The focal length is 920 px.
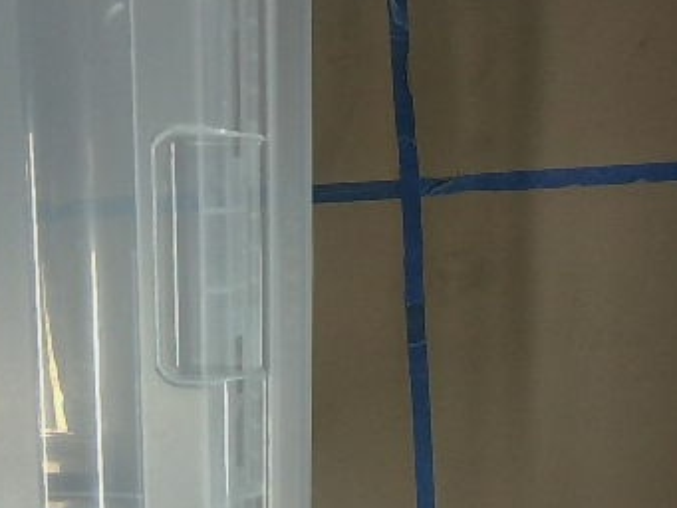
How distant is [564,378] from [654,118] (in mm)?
146

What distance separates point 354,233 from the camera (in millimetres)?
491

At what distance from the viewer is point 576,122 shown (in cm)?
48.0

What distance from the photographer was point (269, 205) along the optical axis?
0.300 m

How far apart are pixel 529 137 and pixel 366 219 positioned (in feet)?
0.312

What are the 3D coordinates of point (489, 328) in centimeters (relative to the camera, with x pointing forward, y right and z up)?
(49.4, 8.1, -4.0)

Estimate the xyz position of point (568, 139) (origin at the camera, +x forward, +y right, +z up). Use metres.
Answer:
(0.482, 0.120, 0.060)

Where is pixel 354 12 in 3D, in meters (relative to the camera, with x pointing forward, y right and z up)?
(0.478, 0.008, 0.122)

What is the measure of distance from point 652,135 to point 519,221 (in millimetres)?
82

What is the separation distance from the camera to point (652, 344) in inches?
19.35

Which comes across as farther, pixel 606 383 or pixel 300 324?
pixel 606 383

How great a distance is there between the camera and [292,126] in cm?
29.4

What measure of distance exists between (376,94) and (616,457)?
237 mm

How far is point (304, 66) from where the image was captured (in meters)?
0.293

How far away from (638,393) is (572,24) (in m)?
0.200

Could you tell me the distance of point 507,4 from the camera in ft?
1.559

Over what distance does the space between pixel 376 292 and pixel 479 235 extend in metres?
0.063

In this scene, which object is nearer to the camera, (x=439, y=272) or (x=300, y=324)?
(x=300, y=324)

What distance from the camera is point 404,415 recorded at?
0.501 meters

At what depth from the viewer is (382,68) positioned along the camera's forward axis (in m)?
0.481
